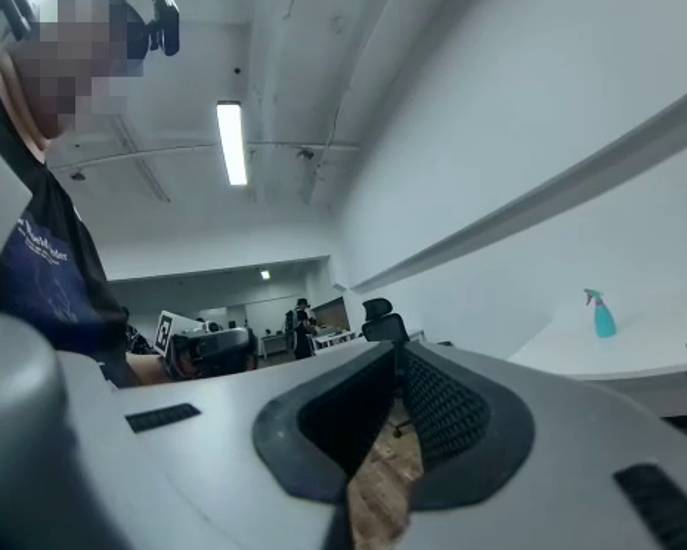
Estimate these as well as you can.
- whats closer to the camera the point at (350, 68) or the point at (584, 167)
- The point at (584, 167)
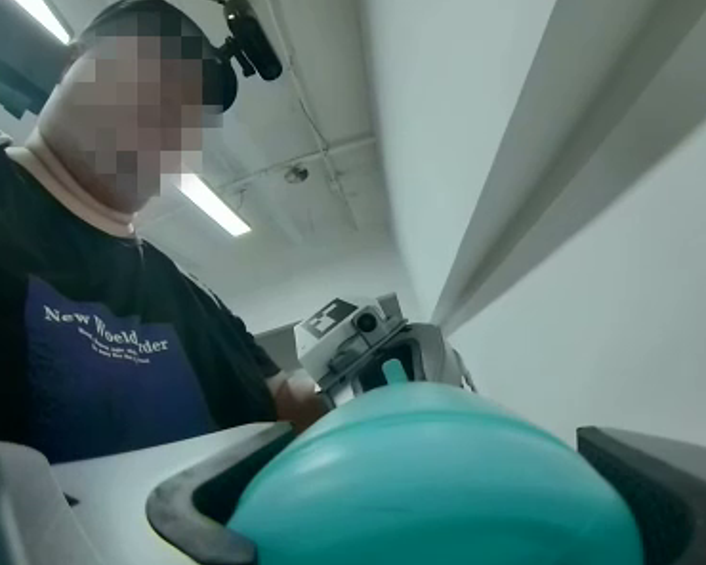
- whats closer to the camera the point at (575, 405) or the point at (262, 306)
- The point at (575, 405)
